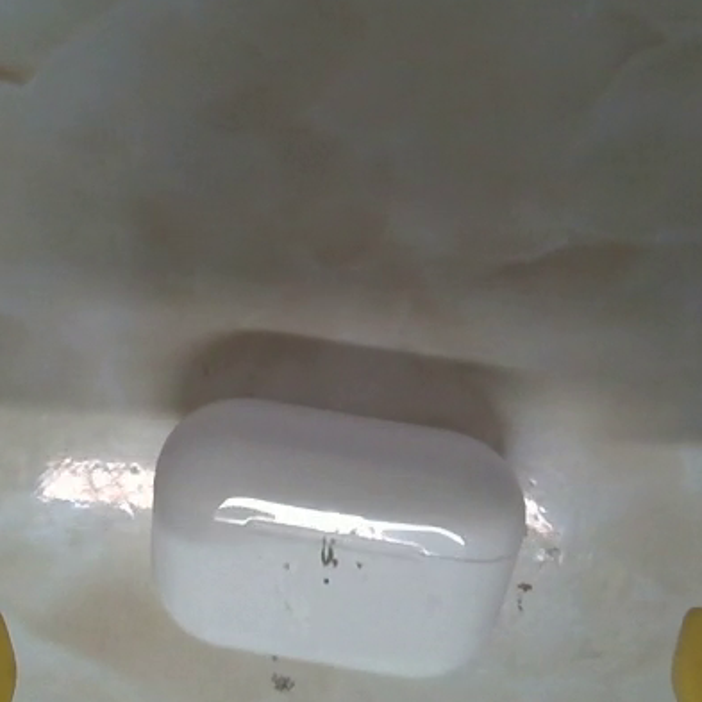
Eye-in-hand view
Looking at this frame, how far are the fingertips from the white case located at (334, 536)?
~1.8 cm
